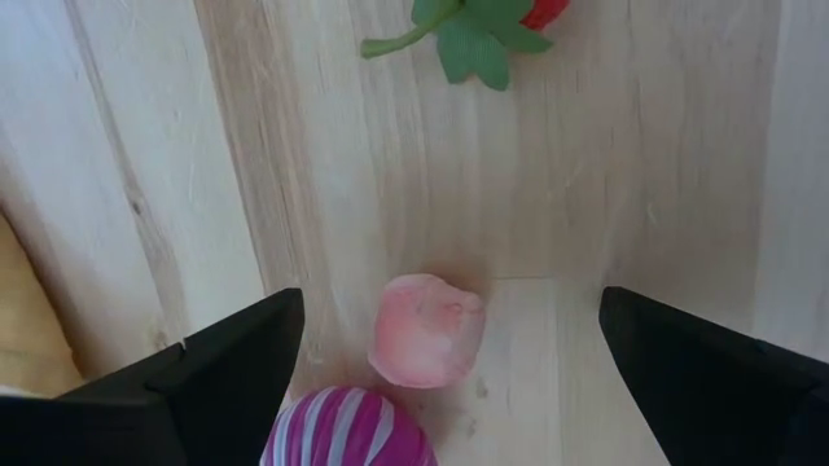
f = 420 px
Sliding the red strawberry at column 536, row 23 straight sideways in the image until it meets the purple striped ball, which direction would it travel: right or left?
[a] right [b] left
[b] left
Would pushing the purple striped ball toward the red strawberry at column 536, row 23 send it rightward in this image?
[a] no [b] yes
[b] yes
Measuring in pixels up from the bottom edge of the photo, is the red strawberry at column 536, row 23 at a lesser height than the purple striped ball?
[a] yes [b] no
[b] no
